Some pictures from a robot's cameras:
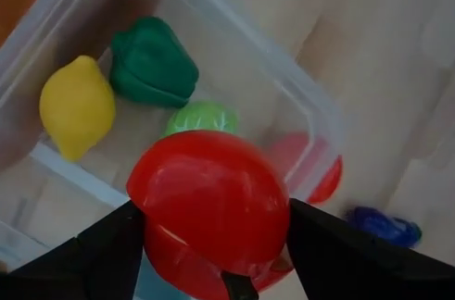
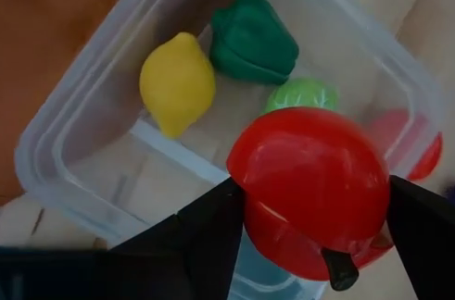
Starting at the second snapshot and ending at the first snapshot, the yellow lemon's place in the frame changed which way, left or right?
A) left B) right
A

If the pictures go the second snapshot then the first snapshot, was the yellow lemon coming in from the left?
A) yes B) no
B

